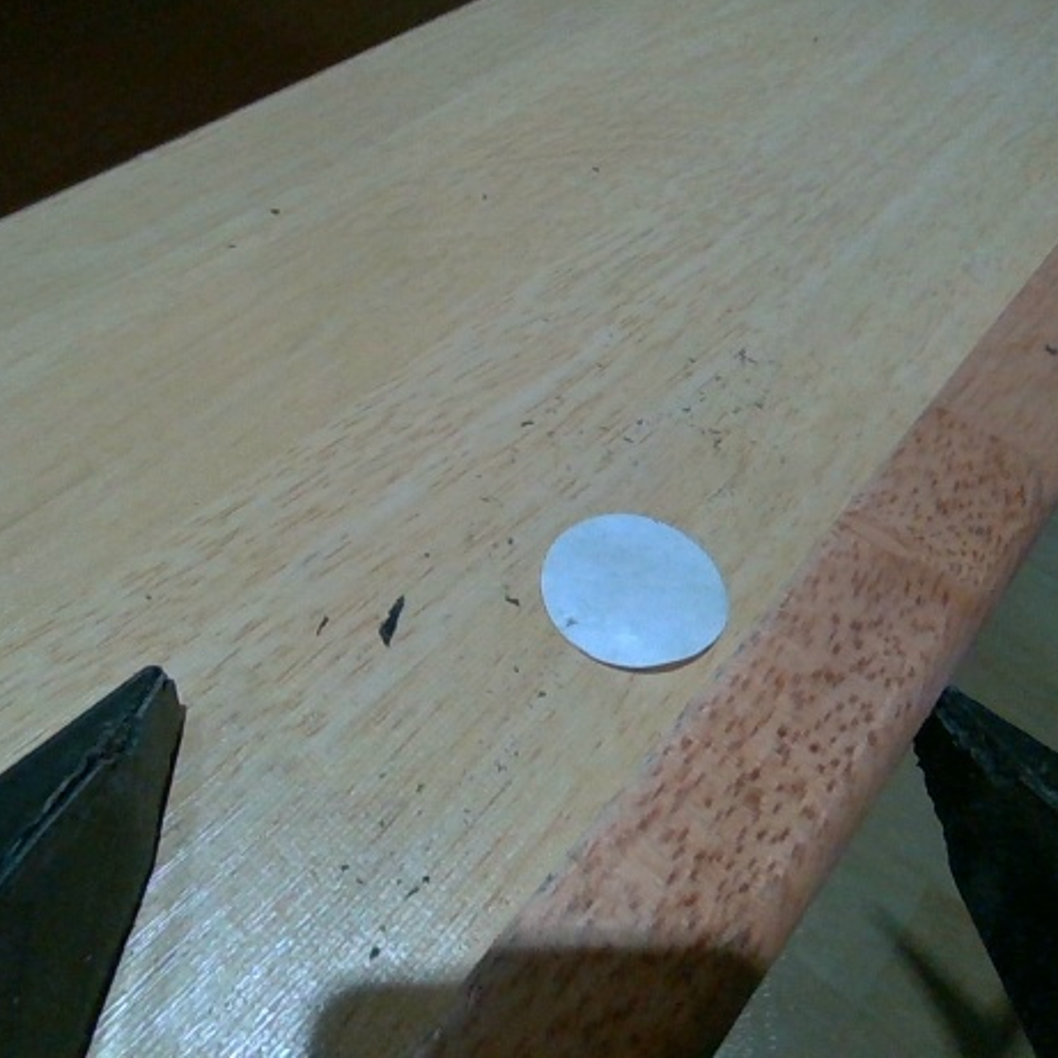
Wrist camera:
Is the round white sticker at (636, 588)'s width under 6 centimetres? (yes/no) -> yes
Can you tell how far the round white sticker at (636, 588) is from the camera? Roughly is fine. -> approximately 12 centimetres
